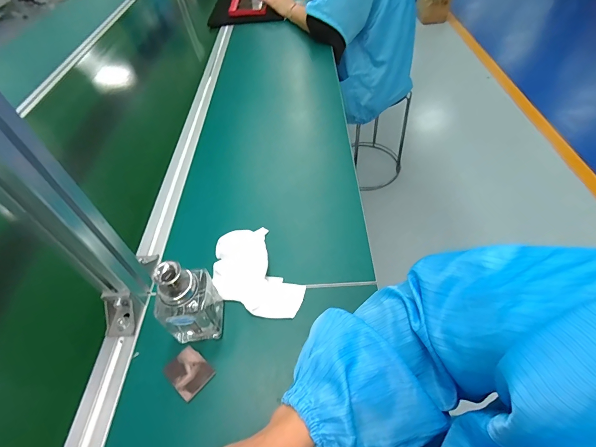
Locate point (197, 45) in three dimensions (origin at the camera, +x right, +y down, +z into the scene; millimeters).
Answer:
(-618, -1091, 2006)

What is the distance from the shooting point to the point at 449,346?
0.276m

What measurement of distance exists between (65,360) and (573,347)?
86.1 centimetres

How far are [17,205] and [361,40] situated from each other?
0.991 metres

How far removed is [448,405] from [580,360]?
0.597ft

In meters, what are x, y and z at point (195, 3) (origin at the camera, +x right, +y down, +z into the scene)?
(-0.645, -1.384, 2.055)

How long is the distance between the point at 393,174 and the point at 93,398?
1434mm

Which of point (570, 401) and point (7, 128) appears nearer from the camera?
point (570, 401)

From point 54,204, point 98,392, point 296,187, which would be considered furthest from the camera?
point 296,187

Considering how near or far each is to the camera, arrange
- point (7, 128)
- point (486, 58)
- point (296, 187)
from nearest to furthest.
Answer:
point (7, 128) < point (296, 187) < point (486, 58)

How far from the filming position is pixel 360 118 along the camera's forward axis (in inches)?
46.17

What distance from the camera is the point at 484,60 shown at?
208.9 centimetres

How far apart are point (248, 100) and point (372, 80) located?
1.501 ft

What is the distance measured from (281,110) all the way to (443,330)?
1139 millimetres

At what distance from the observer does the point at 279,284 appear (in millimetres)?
417

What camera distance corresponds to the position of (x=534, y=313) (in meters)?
0.203

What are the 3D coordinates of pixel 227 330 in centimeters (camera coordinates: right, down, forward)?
(-8.5, 12.8, 39.2)

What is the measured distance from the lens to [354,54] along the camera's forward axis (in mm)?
1021

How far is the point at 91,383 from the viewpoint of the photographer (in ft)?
1.200

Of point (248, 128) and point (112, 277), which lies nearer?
point (112, 277)

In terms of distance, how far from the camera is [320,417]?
0.279 meters

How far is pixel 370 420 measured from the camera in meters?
0.298

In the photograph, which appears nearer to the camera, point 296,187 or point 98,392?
point 98,392
